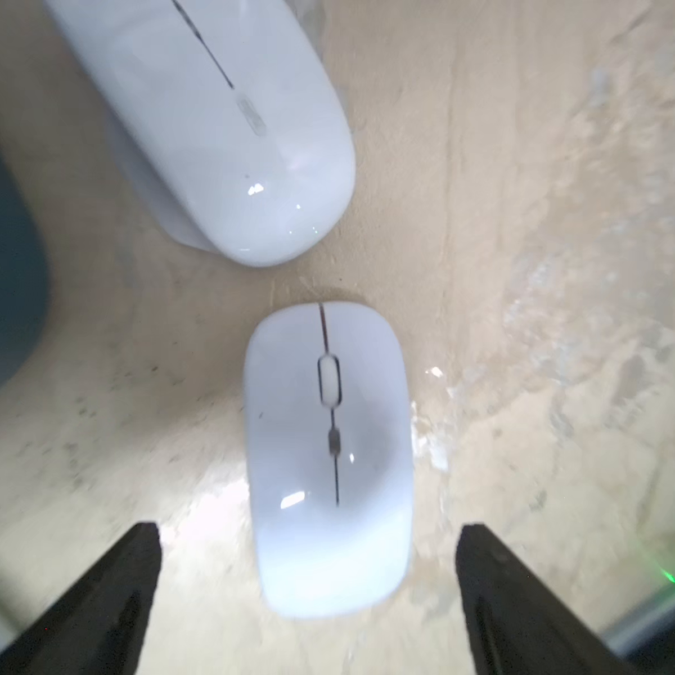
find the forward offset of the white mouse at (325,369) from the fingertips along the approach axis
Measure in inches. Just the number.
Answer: 1.7
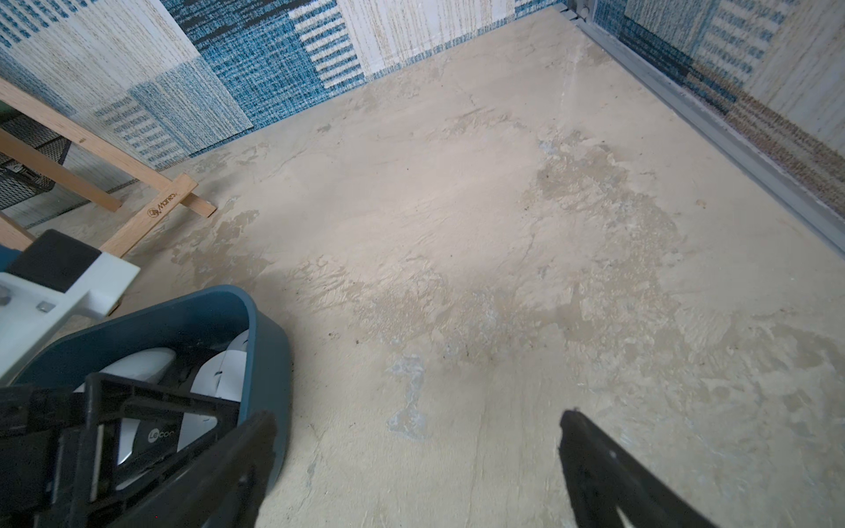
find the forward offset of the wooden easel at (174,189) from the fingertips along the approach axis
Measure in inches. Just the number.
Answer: 11.6
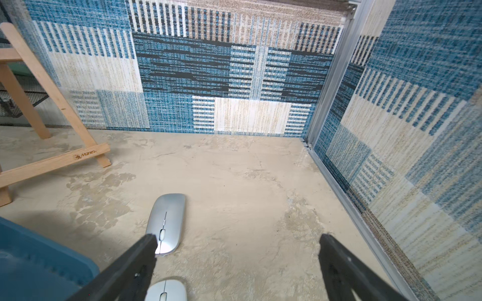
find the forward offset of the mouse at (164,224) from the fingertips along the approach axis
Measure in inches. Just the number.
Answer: 5.5
